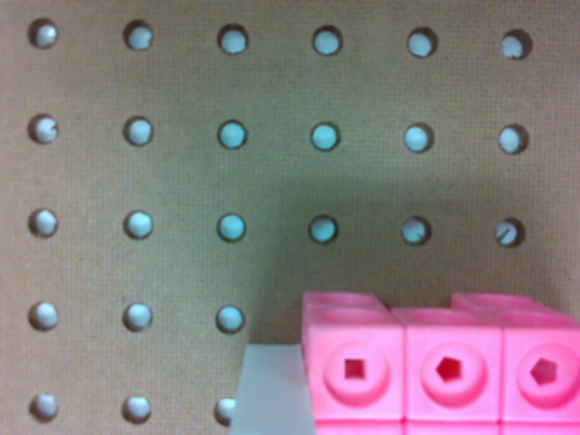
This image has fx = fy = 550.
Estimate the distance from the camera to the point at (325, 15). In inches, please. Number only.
5.8
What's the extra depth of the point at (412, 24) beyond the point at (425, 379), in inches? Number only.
1.3
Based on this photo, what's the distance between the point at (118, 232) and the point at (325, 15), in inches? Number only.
3.1
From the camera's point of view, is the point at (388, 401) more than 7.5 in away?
no
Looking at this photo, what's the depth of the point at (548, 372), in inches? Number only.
4.6
